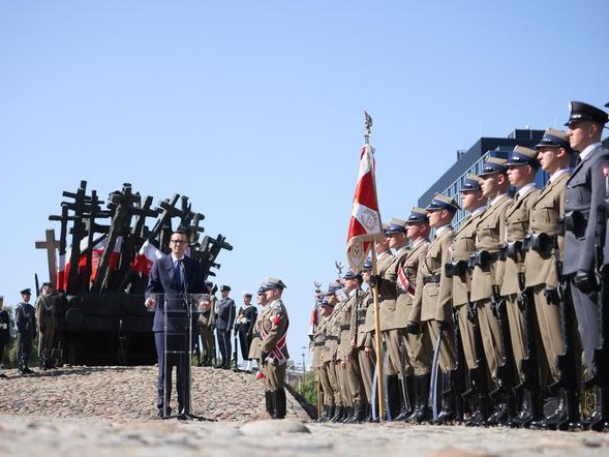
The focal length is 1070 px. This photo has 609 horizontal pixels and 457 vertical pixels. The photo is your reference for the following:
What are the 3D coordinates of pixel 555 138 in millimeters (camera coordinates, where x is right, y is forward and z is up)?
(2199, 9397, 792)

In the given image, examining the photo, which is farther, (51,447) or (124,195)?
(124,195)

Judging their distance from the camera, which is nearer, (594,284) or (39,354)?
(594,284)

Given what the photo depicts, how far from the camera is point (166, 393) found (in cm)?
1180

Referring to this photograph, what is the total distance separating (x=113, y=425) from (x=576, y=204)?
13.1 feet

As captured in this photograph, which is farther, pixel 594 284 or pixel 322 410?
pixel 322 410

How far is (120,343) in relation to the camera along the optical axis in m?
28.8

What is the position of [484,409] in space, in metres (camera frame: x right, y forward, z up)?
(1.74, 10.37, -1.75)

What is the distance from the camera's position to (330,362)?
1821cm

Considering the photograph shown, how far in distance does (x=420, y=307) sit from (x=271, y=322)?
12.8ft

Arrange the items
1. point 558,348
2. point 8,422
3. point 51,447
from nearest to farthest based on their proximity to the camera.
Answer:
point 51,447, point 8,422, point 558,348

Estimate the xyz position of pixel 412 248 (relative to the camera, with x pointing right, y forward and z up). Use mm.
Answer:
(1277, 12735, -239)

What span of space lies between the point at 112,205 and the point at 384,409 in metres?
17.8

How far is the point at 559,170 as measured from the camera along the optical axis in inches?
369

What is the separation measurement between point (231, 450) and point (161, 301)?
22.4 ft

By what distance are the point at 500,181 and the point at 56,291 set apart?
20107mm

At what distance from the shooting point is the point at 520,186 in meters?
10.0

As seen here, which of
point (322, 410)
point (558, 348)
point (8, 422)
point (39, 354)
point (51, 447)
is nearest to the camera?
point (51, 447)

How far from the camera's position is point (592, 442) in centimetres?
586

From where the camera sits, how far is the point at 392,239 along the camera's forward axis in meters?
13.8

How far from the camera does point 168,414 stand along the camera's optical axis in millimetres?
12030

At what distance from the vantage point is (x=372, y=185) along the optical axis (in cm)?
1373

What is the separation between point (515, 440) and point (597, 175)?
110 inches
